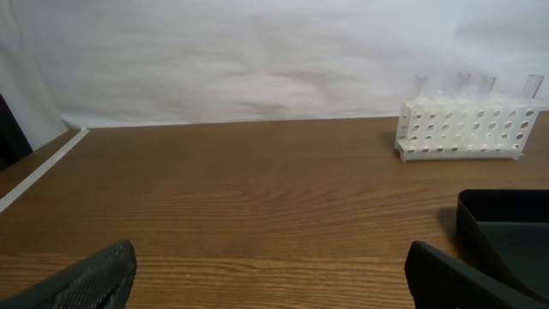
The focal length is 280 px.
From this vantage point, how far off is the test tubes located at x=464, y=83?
56.2 centimetres
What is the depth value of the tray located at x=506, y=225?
31.6 centimetres
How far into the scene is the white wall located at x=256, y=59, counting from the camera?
57.1 centimetres
